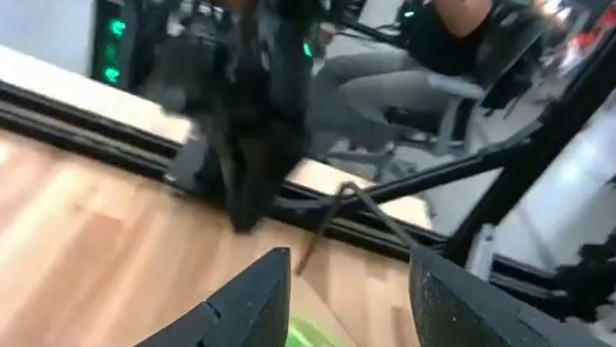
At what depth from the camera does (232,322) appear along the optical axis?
0.066 metres

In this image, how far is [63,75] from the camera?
0.687 metres

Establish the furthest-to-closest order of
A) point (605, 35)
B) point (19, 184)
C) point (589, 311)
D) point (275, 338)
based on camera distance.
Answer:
point (589, 311)
point (19, 184)
point (605, 35)
point (275, 338)

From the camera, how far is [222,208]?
23.17 inches

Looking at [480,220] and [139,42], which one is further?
[139,42]

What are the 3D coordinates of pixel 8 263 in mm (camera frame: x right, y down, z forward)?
(-293, 88, 423)

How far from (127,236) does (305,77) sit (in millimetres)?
320

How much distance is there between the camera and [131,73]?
1.716 metres

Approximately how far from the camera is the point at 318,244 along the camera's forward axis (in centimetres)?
60.3

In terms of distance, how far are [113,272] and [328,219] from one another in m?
0.282

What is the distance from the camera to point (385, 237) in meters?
0.639

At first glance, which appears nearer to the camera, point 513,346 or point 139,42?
point 513,346

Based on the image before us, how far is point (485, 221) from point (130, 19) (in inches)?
56.66

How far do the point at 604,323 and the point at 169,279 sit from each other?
0.686 m

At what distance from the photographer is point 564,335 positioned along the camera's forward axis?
62 millimetres

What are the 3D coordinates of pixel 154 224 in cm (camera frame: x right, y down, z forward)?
(-18.6, 6.2, 52.6)

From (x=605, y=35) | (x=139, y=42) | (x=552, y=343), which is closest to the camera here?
(x=552, y=343)

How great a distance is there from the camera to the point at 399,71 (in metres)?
1.794

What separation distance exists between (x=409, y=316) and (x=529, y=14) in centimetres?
157.5

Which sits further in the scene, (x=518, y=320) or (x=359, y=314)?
(x=359, y=314)

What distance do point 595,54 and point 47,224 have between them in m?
0.622

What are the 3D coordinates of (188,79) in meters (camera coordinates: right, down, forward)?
(-0.073, -0.057, 0.269)

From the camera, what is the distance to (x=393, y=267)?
62.3 centimetres
